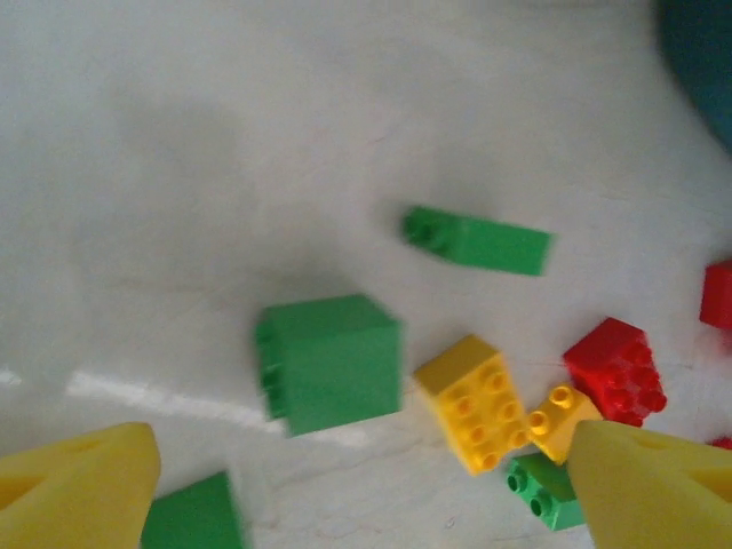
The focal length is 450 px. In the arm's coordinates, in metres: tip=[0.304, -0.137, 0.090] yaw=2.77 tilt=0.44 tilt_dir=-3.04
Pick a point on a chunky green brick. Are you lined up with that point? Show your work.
Chunky green brick: pixel (333, 360)
Spot straight below the gripper: (306, 363)
Gap right in the image ≈ 0.008 m
Gap up in the image ≈ -0.001 m
Image right, in the arm's axes = (cos(yaw), sin(yaw)) = (cos(2.77), sin(2.77)) = (-0.932, 0.363)
Image up, in the arm's axes = (-sin(yaw), cos(yaw)) = (-0.363, -0.932)
Move = gap right × image right + gap up × image up = 0.008 × (-0.932, 0.363) + (-0.001) × (-0.363, -0.932) = (-0.007, 0.004) m
New position = tip + move = (0.304, -0.137) + (-0.007, 0.004) = (0.297, -0.133) m
Length of the move = √((-0.007)² + 0.004²) = 0.008 m
Lined up (within 0.02 m)? 0.008 < 0.02, so yes
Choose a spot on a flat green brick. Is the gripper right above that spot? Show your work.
Flat green brick: pixel (475, 240)
Spot straight below the gripper: (306, 363)
Gap right in the image ≈ 0.054 m
Gap up in the image ≈ 0.032 m
Image right, in the arm's axes = (cos(yaw), sin(yaw)) = (cos(2.77), sin(2.77)) = (-0.932, 0.363)
Image up, in the arm's axes = (-sin(yaw), cos(yaw)) = (-0.363, -0.932)
Move = gap right × image right + gap up × image up = 0.054 × (-0.932, 0.363) + 0.032 × (-0.363, -0.932) = (-0.062, -0.010) m
New position = tip + move = (0.304, -0.137) + (-0.062, -0.010) = (0.242, -0.147) m
Length of the move = √((-0.062)² + (-0.010)²) = 0.063 m
Lined up (within 0.02 m)? 0.063 ≥ 0.02, so no
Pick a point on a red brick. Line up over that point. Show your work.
Red brick: pixel (617, 366)
Spot straight below the gripper: (306, 363)
Gap right in the image ≈ 0.143 m
Gap up in the image ≈ -0.033 m
Image right, in the arm's axes = (cos(yaw), sin(yaw)) = (cos(2.77), sin(2.77)) = (-0.932, 0.363)
Image up, in the arm's axes = (-sin(yaw), cos(yaw)) = (-0.363, -0.932)
Move = gap right × image right + gap up × image up = 0.143 × (-0.932, 0.363) + (-0.033) × (-0.363, -0.932) = (-0.121, 0.083) m
New position = tip + move = (0.304, -0.137) + (-0.121, 0.083) = (0.183, -0.054) m
Length of the move = √((-0.121)² + 0.083²) = 0.147 m
Lined up before the move (within 0.02 m)? 0.147 ≥ 0.02, so no
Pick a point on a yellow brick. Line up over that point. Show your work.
Yellow brick: pixel (471, 400)
Spot straight below the gripper: (306, 363)
Gap right in the image ≈ 0.065 m
Gap up in the image ≈ -0.032 m
Image right, in the arm's axes = (cos(yaw), sin(yaw)) = (cos(2.77), sin(2.77)) = (-0.932, 0.363)
Image up, in the arm's axes = (-sin(yaw), cos(yaw)) = (-0.363, -0.932)
Move = gap right × image right + gap up × image up = 0.065 × (-0.932, 0.363) + (-0.032) × (-0.363, -0.932) = (-0.049, 0.053) m
New position = tip + move = (0.304, -0.137) + (-0.049, 0.053) = (0.255, -0.084) m
Length of the move = √((-0.049)² + 0.053²) = 0.072 m
Lined up before the move (within 0.02 m)? 0.072 ≥ 0.02, so no
